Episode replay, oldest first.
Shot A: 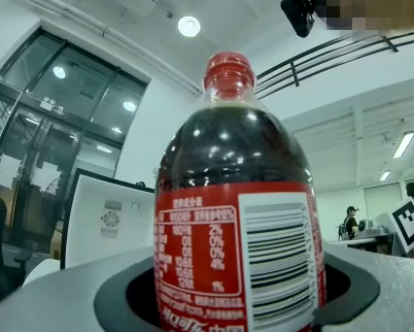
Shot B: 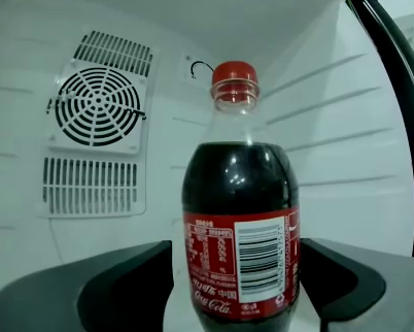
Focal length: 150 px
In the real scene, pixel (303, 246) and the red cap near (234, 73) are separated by 10 cm, point to point.
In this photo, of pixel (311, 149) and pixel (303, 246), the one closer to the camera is pixel (303, 246).
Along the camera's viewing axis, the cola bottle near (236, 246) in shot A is 5 cm out.
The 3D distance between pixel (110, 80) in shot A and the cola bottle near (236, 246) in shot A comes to 495 cm.
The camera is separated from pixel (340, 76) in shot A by 138 cm.
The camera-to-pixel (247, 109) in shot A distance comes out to 8 cm.
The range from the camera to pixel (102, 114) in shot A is 346 cm.
